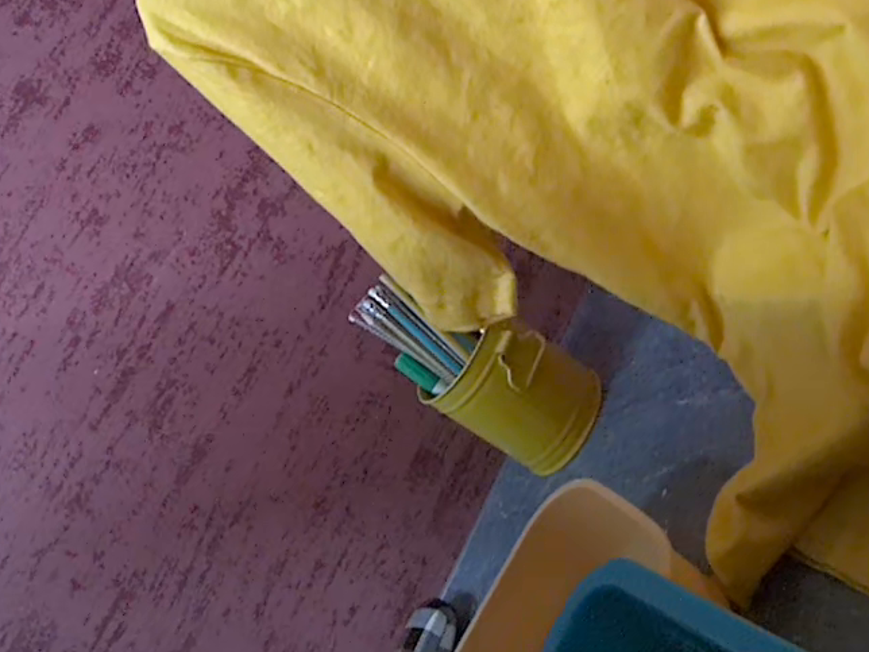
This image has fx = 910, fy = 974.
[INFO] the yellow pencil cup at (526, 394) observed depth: 68.8 cm
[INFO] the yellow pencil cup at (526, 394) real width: 11.1 cm
